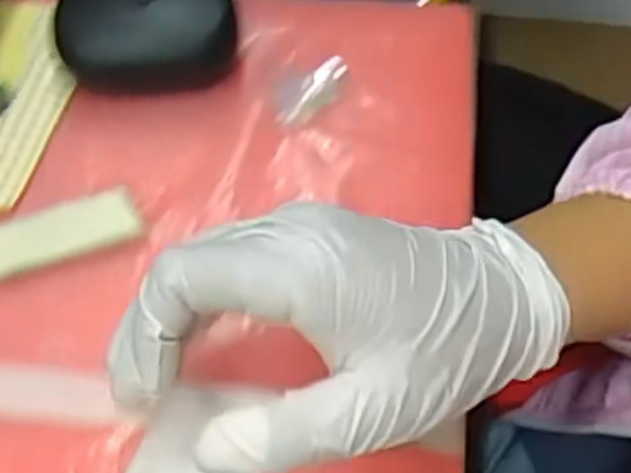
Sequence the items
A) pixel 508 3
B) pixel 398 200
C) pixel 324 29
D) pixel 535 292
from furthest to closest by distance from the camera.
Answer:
pixel 508 3, pixel 324 29, pixel 398 200, pixel 535 292

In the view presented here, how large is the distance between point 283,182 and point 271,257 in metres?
0.13

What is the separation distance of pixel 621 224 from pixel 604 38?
45.9cm

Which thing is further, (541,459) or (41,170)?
(541,459)

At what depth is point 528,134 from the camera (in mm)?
516

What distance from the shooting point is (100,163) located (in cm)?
35.6

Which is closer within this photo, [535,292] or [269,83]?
[535,292]

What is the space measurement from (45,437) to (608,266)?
0.21 m

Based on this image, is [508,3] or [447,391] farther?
[508,3]

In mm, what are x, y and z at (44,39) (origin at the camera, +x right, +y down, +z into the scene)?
(-127, -92, 378)

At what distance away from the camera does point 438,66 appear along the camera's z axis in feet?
1.33

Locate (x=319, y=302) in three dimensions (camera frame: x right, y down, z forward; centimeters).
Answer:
(0.1, 1.9, 23.2)

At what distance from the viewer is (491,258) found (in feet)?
0.87

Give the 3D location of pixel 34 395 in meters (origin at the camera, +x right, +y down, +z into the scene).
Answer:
(-0.107, 0.061, 0.308)

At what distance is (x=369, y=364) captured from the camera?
23.2 centimetres

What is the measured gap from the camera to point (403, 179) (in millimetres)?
359

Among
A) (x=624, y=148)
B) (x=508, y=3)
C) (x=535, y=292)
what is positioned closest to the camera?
(x=535, y=292)

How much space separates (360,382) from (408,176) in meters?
0.15

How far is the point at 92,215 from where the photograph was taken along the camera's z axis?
341 mm

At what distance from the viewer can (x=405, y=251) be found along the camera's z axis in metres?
0.25

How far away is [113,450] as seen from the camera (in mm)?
296

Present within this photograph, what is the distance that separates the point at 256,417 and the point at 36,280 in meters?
0.15

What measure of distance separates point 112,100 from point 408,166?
139mm
